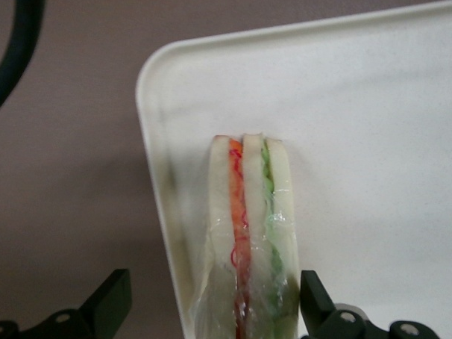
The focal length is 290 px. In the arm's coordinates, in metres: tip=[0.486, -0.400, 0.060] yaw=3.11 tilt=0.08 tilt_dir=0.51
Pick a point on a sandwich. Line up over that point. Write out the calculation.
Sandwich: pixel (252, 222)
Spot straight below the gripper: (217, 274)
Gap right in the image ≈ 0.020 m
Gap up in the image ≈ 0.034 m
Image right, in the arm's axes = (cos(yaw), sin(yaw)) = (cos(3.11), sin(3.11)) = (-1.000, 0.032)
Image up, in the arm's axes = (-sin(yaw), cos(yaw)) = (-0.032, -1.000)
Move = gap right · image right + gap up · image up = 0.020 · (-1.000, 0.032) + 0.034 · (-0.032, -1.000) = (-0.021, -0.033) m
Goal = tip + move = (0.486, -0.400) + (-0.021, -0.033) = (0.465, -0.433) m
Length of the move = √((-0.021)² + (-0.033)²) = 0.039 m
Lined up to begin with (within 0.02 m)? 0.039 ≥ 0.02, so no
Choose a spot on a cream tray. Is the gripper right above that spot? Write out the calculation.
Cream tray: pixel (371, 110)
Spot straight below the gripper: (217, 274)
Gap right in the image ≈ 0.097 m
Gap up in the image ≈ 0.091 m
Image right, in the arm's axes = (cos(yaw), sin(yaw)) = (cos(3.11), sin(3.11)) = (-1.000, 0.032)
Image up, in the arm's axes = (-sin(yaw), cos(yaw)) = (-0.032, -1.000)
Move = gap right · image right + gap up · image up = 0.097 · (-1.000, 0.032) + 0.091 · (-0.032, -1.000) = (-0.100, -0.088) m
Goal = tip + move = (0.486, -0.400) + (-0.100, -0.088) = (0.386, -0.488) m
Length of the move = √((-0.100)² + (-0.088)²) = 0.133 m
Lined up (within 0.02 m)? 0.133 ≥ 0.02, so no
